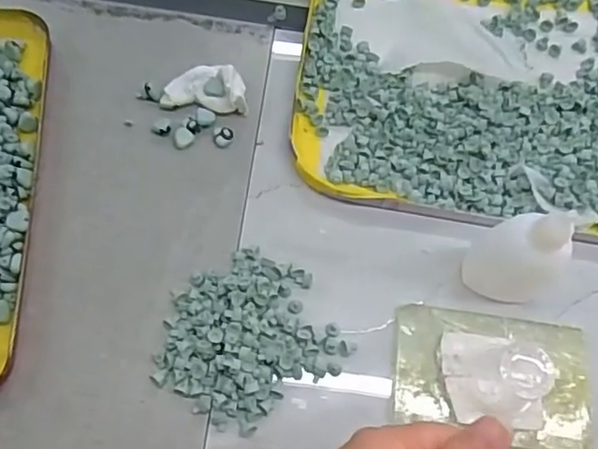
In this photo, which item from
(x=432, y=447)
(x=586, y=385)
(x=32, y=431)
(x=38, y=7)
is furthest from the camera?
(x=38, y=7)

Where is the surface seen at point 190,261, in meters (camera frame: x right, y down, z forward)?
(-0.062, 0.021, 0.345)

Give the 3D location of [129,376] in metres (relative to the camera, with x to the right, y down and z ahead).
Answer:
(-0.089, 0.079, 0.316)

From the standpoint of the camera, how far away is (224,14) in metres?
0.41

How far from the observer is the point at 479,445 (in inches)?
9.47

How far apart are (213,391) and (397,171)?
0.17 metres

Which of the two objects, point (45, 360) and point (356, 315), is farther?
point (356, 315)

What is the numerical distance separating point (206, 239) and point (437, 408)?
0.16m

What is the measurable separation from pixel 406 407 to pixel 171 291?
141 mm

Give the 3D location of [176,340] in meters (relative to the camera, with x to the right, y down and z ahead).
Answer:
(-0.065, 0.061, 0.320)

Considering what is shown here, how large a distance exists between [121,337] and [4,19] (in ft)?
0.73

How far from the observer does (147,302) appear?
1.088 ft

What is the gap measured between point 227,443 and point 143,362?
60mm

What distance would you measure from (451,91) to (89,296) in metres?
0.26

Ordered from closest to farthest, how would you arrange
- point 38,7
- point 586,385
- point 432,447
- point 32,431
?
point 432,447, point 32,431, point 586,385, point 38,7

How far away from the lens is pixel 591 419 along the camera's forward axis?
0.33 meters

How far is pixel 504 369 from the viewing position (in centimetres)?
29.7

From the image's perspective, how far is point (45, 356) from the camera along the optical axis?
1.024 feet

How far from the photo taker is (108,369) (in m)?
0.32

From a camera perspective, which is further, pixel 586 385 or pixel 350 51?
pixel 350 51

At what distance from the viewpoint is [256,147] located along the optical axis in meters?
0.38

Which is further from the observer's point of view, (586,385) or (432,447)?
(586,385)

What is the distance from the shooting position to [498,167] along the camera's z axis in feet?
1.21
